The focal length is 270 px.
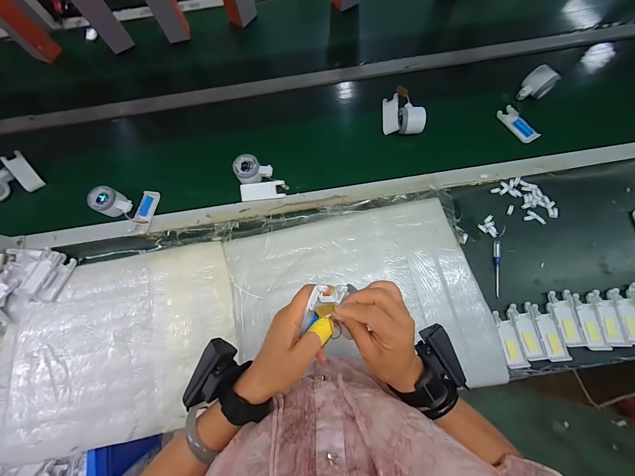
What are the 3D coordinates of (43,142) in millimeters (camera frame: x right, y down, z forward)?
(-715, -251, 702)

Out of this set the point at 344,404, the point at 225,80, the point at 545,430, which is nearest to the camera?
the point at 344,404

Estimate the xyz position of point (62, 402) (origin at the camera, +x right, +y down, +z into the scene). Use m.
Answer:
(-0.494, 0.318, 0.521)

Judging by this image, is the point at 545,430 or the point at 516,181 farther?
the point at 545,430

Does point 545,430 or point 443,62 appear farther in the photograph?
point 545,430

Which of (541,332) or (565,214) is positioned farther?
(565,214)

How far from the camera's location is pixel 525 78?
2.159 ft

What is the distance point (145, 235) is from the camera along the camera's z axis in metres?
0.612

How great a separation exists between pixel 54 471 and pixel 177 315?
1.474 ft

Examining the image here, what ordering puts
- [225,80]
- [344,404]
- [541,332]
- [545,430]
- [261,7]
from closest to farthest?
[344,404], [541,332], [261,7], [225,80], [545,430]

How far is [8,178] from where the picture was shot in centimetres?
64.9

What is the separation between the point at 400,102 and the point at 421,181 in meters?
0.208

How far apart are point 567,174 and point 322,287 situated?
66.5 centimetres

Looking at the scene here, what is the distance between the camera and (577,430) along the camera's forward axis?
1143mm

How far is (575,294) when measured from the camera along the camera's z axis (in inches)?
21.09

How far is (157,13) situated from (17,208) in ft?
1.997

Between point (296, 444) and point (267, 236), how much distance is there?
16.39 inches

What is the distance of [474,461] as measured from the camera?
21.5 cm

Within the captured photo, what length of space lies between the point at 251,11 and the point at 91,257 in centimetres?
78.2

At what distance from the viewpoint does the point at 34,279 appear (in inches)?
22.52

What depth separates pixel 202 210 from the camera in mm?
626

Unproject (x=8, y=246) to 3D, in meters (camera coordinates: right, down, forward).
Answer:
(-0.698, 0.020, 0.607)

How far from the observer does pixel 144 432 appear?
491mm
